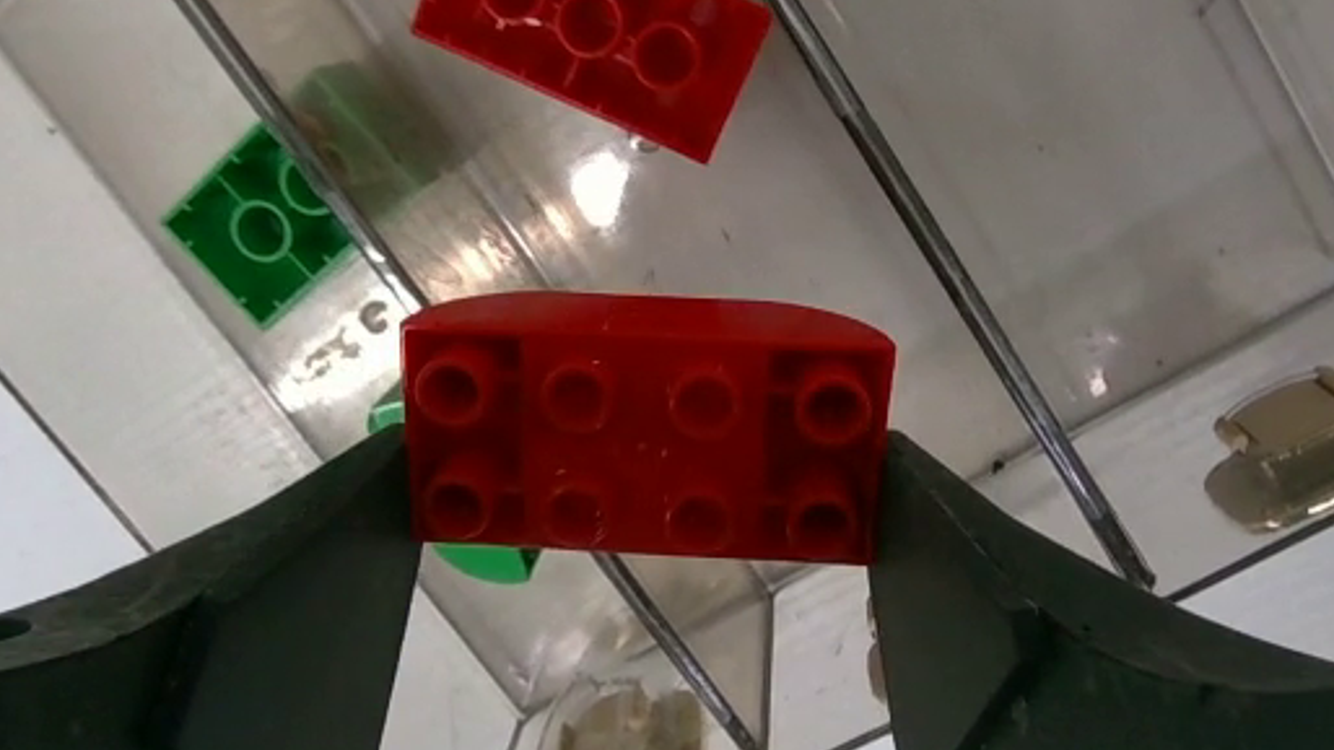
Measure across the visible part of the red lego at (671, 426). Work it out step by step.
Real size ≈ 6.3 cm
Edge pixels: (407, 414), (886, 436)
Size in pixels = sqrt((886 - 407)^2 + (436 - 414)^2) = 480 px
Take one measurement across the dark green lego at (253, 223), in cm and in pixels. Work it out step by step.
Real size ≈ 3.1 cm
Edge pixels: (209, 171), (308, 288)
Size in pixels = sqrt((308 - 209)^2 + (288 - 171)^2) = 153 px
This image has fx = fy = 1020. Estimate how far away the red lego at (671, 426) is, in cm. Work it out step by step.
Distance from the camera = focal length * real size / size in pixels = 1020 * 6.3 / 480 = 13.4 cm
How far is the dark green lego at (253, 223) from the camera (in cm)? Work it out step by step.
Distance from the camera = focal length * real size / size in pixels = 1020 * 3.1 / 153 = 20.7 cm
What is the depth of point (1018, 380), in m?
0.171
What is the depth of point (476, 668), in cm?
27.0
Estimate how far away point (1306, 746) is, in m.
0.046
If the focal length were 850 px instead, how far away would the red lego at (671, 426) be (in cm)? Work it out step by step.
Distance from the camera = focal length * real size / size in pixels = 850 * 6.3 / 480 = 11.2 cm
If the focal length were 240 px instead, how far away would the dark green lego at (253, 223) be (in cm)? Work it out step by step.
Distance from the camera = focal length * real size / size in pixels = 240 * 3.1 / 153 = 4.9 cm
